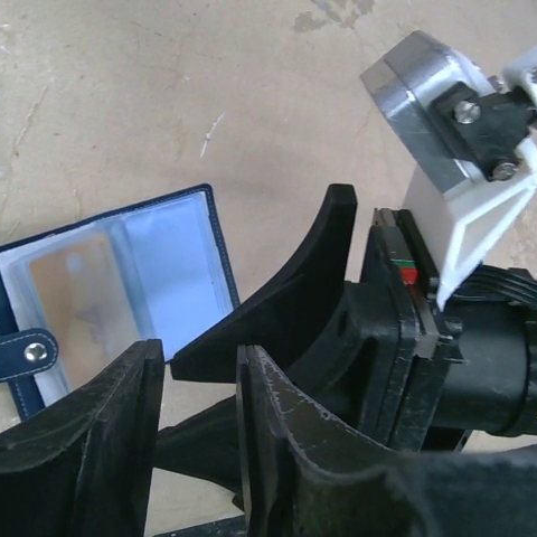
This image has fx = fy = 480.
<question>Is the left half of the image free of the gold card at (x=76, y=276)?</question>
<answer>no</answer>
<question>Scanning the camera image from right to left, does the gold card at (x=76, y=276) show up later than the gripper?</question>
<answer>yes</answer>
